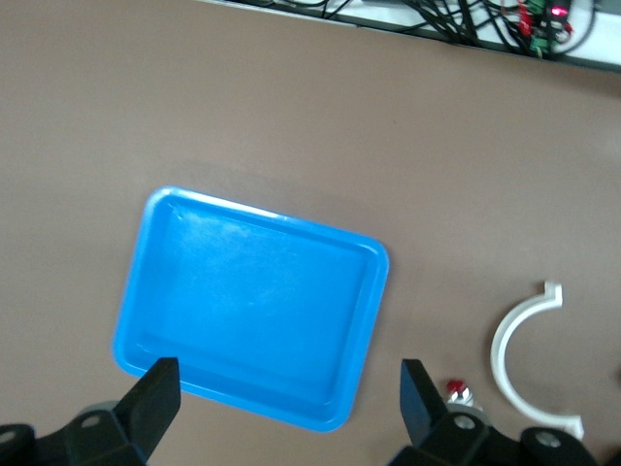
Question: How far in front of the tool tip does the blue tray @ (262,298) sit along the tool axis, ignoring sideways offset in inches?
Answer: about 14.0 in

Question: Should you shift left or right to be lined up with the blue tray @ (262,298)?
Answer: left

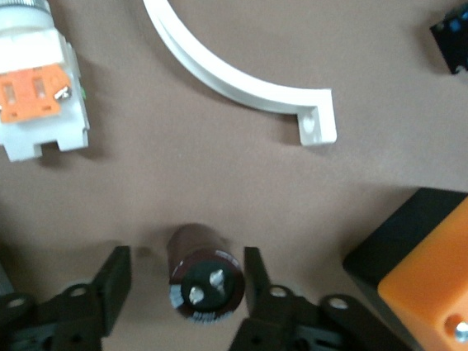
Question: Should you shift left or right to be lined up with the capacitor @ (206,278)?
Answer: right

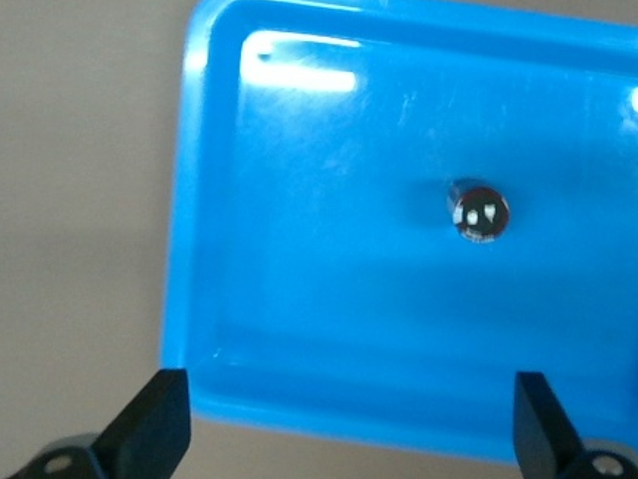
Question: Should you shift left or right to be lined up with the blue tray @ (334,309)?
Answer: left

